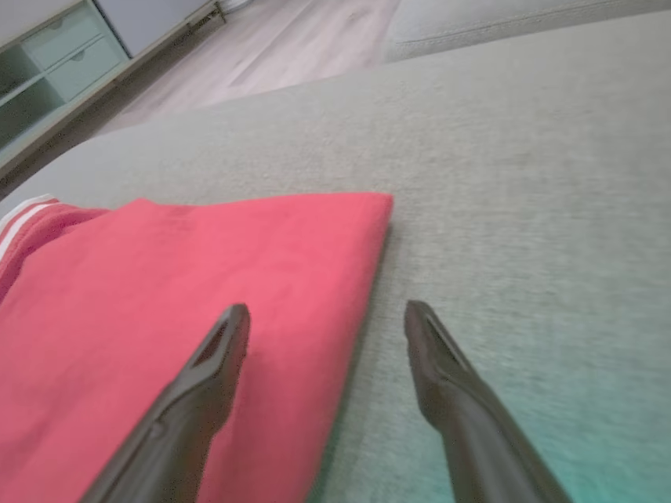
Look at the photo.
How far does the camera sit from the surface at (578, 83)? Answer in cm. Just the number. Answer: 19.3
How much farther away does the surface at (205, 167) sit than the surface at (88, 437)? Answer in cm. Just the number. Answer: 15.6
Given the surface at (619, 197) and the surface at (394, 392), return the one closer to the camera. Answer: surface at (394, 392)
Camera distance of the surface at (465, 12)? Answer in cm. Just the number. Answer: 42.6
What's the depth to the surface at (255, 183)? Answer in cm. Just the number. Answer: 22.8
